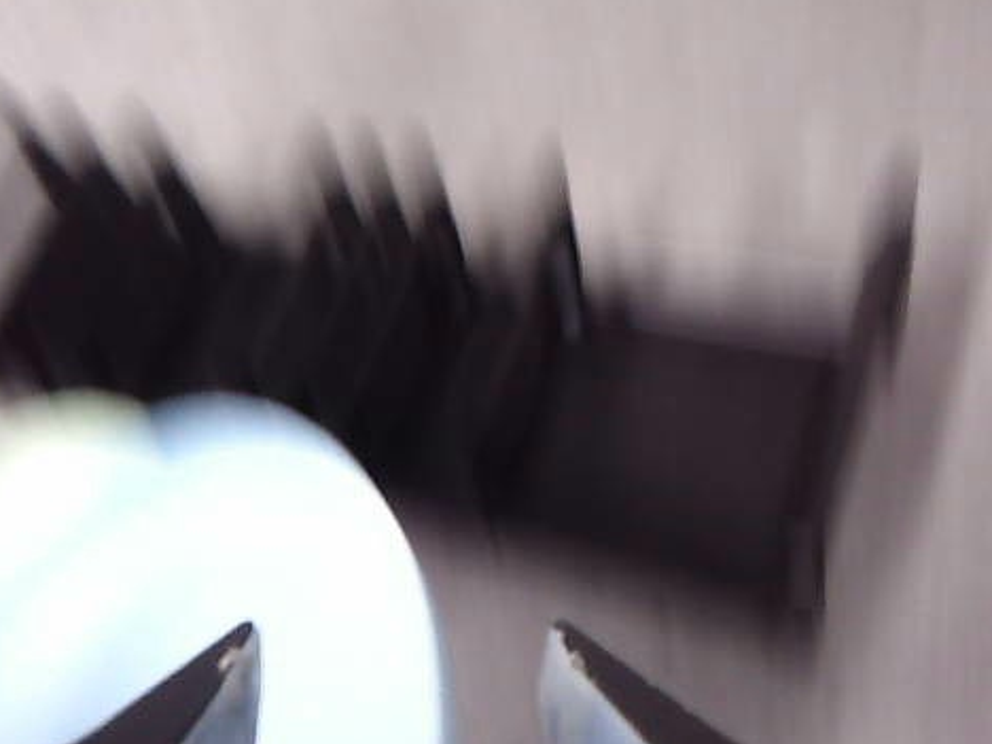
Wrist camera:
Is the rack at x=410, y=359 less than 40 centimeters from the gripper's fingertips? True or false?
True.

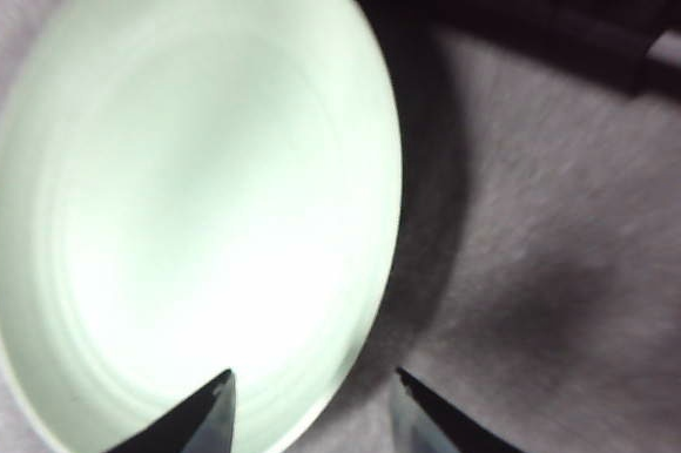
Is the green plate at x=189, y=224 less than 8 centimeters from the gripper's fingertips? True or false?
False.

